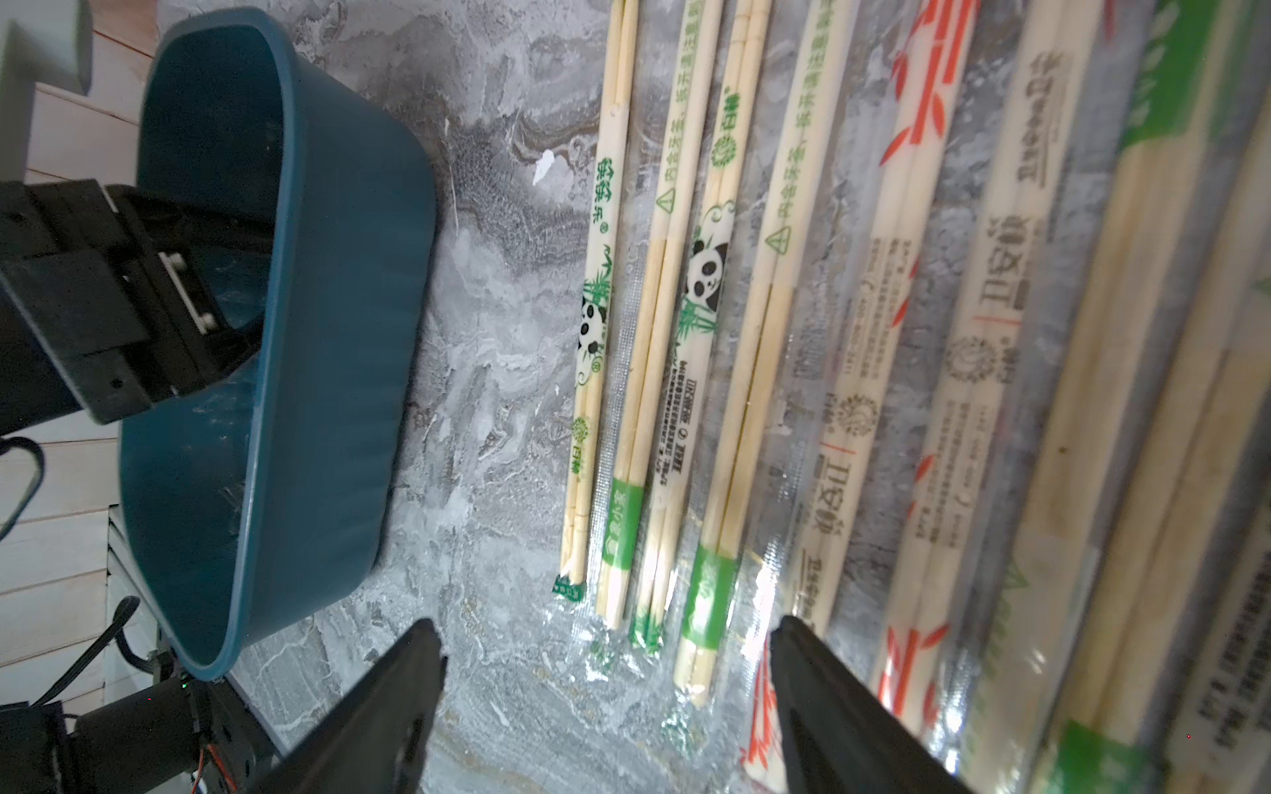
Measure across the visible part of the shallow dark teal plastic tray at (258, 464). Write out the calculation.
Actual span ≈ 19.6 cm
Edge pixels: (258, 639), (295, 53)
Apparent span = √((295 − 258)² + (639 − 53)²) = 587 px
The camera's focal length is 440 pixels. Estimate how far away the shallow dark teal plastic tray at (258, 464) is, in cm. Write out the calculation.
Depth = focal length × actual span ÷ apparent span = 440 × 19.6 ÷ 587 = 14.7 cm
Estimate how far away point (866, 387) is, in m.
0.110
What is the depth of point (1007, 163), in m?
0.095
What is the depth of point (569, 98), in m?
0.161
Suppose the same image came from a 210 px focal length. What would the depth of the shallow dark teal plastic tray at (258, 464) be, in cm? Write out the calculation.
Depth = focal length × actual span ÷ apparent span = 210 × 19.6 ÷ 587 = 7.0 cm
